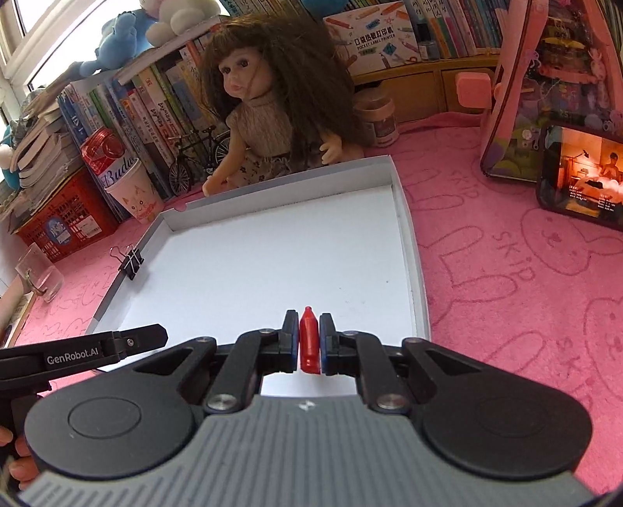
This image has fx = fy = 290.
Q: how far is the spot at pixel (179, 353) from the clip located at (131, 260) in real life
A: 279 mm
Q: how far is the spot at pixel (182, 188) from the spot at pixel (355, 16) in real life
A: 390 mm
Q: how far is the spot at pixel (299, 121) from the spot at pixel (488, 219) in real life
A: 225 mm
